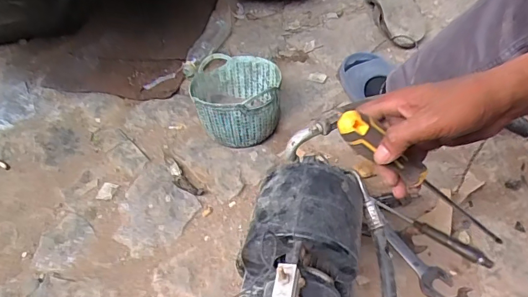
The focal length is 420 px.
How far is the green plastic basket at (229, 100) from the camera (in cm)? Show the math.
Opposite edges: (235, 55), (235, 148)
Real size: about 19.5 cm
Apparent size = 148 - 55 = 93 px
Distance from the camera = focal length * real size / apparent size = 420 * 19.5 / 93 = 88.1 cm
